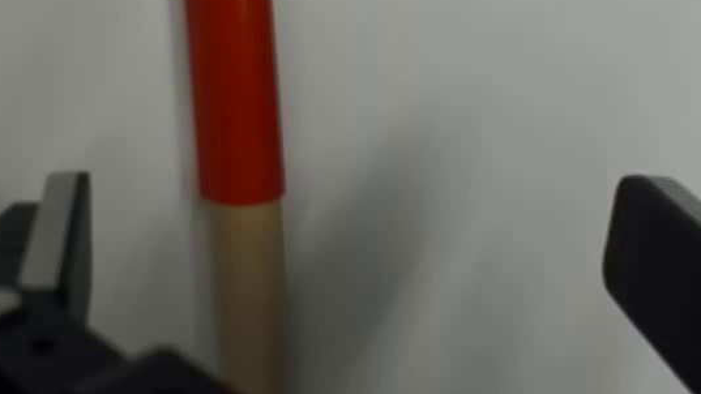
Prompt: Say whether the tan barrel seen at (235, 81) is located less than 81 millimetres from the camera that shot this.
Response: Nope.

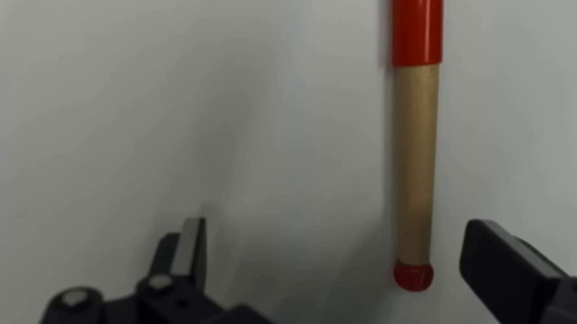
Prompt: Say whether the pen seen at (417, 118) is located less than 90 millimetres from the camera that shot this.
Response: Nope.

